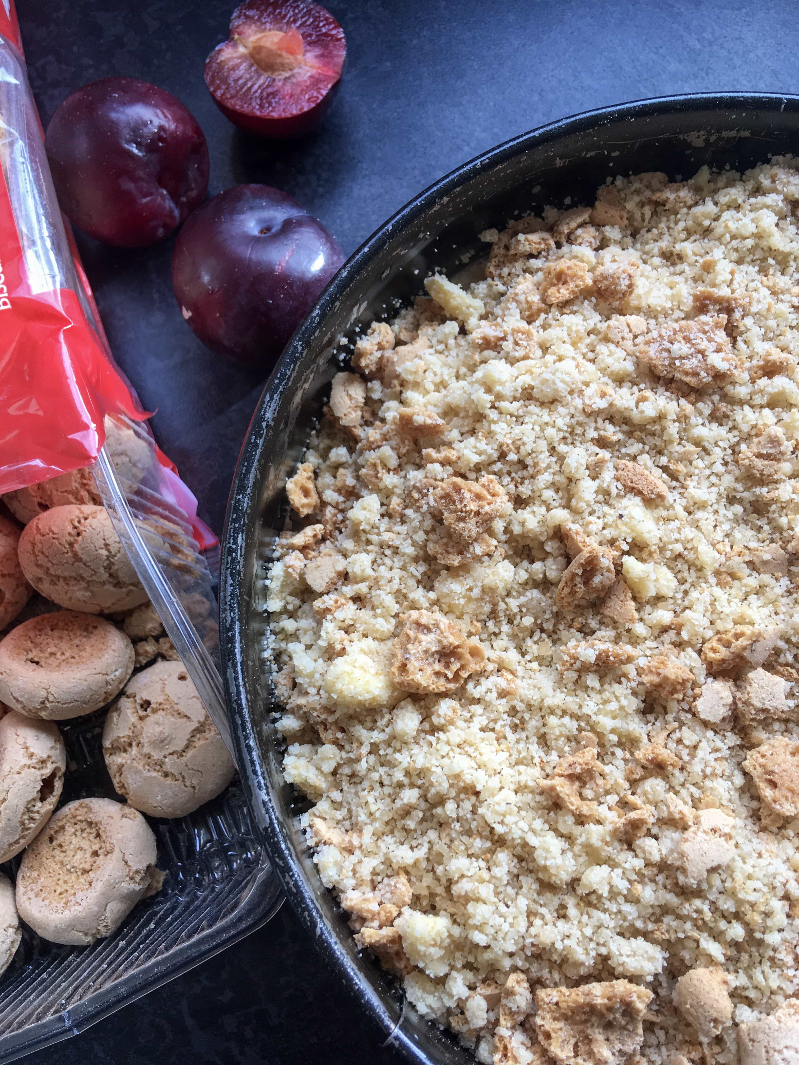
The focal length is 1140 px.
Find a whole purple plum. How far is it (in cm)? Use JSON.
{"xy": [250, 271], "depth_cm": 32.1}
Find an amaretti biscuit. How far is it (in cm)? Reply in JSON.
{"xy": [164, 744], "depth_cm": 31.7}
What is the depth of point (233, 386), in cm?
34.8
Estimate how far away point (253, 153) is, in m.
0.35
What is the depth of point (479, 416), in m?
0.29
